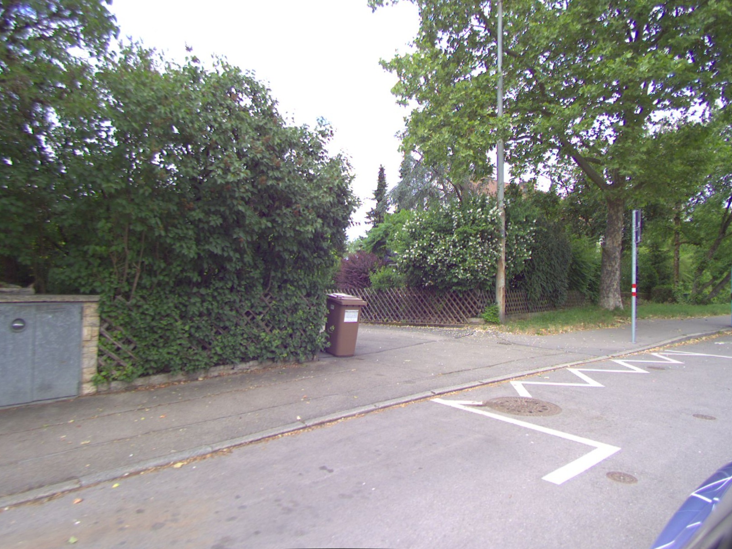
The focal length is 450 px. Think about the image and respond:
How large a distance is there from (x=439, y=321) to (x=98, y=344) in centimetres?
959

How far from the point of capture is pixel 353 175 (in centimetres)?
751

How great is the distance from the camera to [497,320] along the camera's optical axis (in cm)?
1247

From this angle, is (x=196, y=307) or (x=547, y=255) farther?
(x=547, y=255)

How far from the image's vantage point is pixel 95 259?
5.53 metres

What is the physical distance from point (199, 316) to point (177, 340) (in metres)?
0.50

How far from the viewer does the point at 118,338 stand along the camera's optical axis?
17.6 feet

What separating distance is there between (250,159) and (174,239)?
1.35m

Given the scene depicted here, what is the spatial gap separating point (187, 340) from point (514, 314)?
1055 centimetres

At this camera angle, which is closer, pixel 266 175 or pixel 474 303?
pixel 266 175

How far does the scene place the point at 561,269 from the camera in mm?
16507

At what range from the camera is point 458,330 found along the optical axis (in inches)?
470

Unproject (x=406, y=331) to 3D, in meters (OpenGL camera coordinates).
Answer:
(1.00, -1.40, -11.61)

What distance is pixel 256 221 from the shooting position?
20.2 feet

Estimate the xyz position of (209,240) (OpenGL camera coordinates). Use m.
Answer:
(-2.03, 0.43, -5.79)

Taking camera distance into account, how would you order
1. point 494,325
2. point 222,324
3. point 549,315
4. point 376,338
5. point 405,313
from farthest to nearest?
point 405,313 > point 549,315 > point 494,325 > point 376,338 > point 222,324

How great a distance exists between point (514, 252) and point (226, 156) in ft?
30.9

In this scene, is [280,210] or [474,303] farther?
[474,303]

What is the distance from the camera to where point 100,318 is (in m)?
5.29

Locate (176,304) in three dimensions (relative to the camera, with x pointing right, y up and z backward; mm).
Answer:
(-2501, -386, -5862)

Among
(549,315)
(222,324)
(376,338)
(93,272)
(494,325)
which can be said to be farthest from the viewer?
(549,315)

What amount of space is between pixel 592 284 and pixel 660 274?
570 inches

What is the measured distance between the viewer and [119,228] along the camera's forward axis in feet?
16.5
